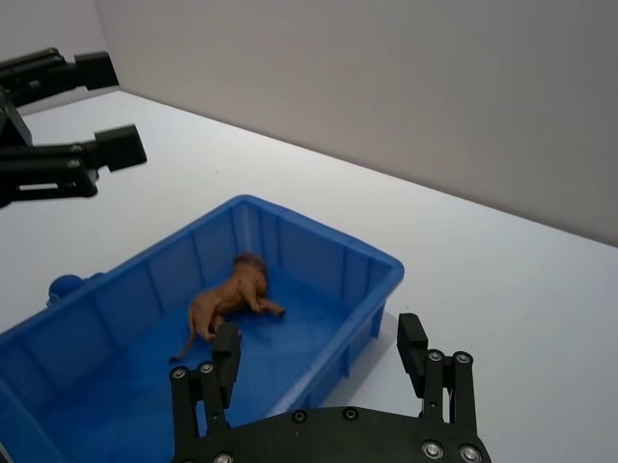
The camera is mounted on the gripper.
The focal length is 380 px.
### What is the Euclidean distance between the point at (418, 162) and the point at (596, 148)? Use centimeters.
19.7 cm.

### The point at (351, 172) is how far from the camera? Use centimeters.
55.0 cm.

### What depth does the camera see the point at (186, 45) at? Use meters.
0.659 m.

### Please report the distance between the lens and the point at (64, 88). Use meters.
0.218 m.

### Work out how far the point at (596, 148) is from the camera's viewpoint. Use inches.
15.4 in.

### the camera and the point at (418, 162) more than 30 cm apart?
Yes.

